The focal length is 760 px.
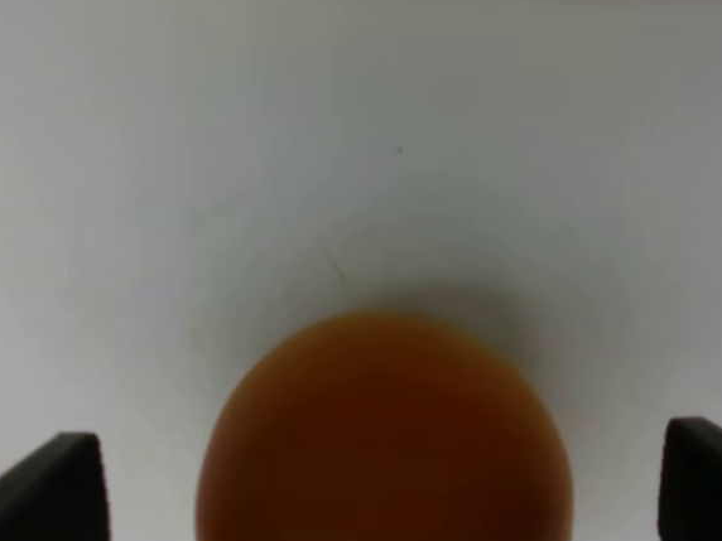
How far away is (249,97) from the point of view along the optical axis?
16.2 cm

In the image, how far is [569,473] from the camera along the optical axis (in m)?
0.162

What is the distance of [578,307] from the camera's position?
16.6 cm

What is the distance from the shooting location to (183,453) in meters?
0.166

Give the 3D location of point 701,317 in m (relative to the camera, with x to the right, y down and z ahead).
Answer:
(0.073, 0.010, 0.166)

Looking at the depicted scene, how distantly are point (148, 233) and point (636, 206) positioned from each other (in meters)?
0.105

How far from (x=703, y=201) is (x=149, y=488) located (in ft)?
0.441

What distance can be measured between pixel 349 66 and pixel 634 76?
0.198 feet

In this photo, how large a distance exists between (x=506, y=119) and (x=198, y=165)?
6.6 cm

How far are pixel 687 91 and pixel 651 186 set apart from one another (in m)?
0.021

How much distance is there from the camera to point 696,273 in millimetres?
166

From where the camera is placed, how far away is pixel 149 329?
6.45 inches

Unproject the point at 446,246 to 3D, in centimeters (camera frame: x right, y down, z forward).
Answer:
(1.8, -0.5, 16.4)

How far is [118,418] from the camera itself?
165mm

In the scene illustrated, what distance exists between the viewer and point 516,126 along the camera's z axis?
16.3 cm

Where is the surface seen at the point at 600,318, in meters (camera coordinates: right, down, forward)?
(0.052, 0.010, 0.166)

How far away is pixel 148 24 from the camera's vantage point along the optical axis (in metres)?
0.161

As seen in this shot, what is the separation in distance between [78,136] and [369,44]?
0.064 m
